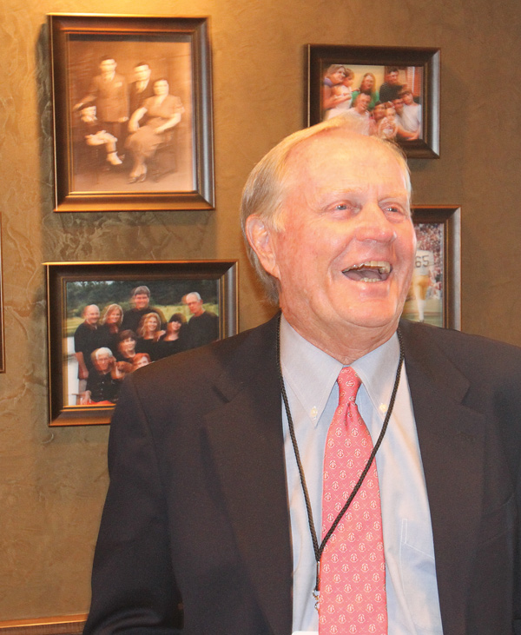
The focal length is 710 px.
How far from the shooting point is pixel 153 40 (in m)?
2.21

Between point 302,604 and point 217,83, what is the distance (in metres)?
1.60

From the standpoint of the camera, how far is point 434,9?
7.73 ft

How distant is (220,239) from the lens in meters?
2.31

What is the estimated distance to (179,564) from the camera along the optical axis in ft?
4.68

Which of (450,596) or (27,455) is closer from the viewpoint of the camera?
(450,596)

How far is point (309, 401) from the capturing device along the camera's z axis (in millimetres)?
1508

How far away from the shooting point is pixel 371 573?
4.42 feet

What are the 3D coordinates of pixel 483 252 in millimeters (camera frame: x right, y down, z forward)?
(761, -223, 2434)

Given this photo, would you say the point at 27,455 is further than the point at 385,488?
Yes

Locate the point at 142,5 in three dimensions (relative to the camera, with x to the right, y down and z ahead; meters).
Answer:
(-0.37, -0.98, 2.23)

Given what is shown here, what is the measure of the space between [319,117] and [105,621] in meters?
1.59

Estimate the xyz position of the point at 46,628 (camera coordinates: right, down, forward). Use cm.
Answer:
(-67, 98, 224)

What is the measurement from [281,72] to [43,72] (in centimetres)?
74

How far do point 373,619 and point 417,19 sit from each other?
1.88 meters

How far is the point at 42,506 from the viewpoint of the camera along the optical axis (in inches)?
88.5

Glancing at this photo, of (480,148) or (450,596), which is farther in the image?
(480,148)

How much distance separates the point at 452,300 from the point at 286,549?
129 cm

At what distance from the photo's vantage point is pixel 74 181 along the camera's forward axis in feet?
7.22

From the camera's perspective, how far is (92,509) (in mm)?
2279

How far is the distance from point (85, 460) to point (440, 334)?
1228 mm
